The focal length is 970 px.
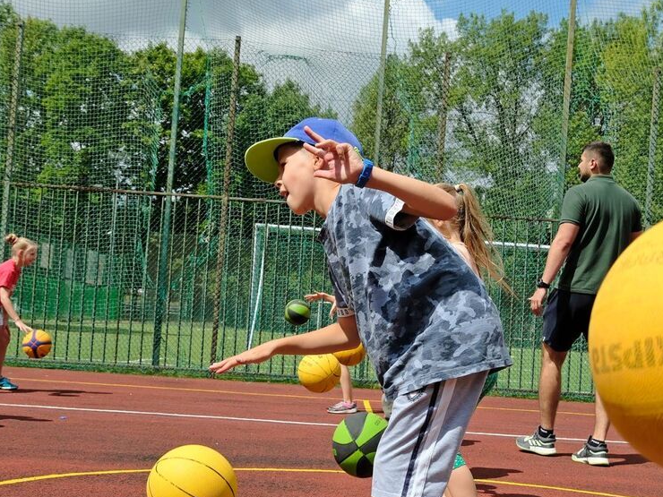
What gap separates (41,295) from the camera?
1779 cm

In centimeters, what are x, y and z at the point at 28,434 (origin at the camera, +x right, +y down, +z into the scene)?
(-260, 161, 850)

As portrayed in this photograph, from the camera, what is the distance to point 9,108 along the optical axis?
846 inches

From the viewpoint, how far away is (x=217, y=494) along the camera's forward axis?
167 inches

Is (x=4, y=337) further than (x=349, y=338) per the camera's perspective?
Yes

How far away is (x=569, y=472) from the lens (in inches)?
302

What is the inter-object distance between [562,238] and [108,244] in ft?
34.5

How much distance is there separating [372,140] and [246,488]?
34.0ft

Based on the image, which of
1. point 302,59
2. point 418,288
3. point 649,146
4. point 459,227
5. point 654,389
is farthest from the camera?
point 649,146

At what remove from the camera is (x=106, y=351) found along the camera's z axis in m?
16.8

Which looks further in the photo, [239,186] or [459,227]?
[239,186]

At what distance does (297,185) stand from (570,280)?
4.97 m

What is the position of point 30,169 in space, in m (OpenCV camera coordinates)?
(-7.53, -1.96, 25.00)

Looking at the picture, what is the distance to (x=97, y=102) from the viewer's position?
21.6 meters

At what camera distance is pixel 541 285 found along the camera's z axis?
799cm

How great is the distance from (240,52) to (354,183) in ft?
44.5

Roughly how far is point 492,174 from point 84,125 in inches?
419

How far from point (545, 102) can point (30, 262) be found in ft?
28.1

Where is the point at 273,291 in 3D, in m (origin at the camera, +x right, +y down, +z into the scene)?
(-0.95, 0.72, 16.17)

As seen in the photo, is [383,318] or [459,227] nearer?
[383,318]

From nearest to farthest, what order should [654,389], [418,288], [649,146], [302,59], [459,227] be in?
[654,389], [418,288], [459,227], [302,59], [649,146]

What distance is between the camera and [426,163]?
54.0 feet

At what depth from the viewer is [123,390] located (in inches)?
496
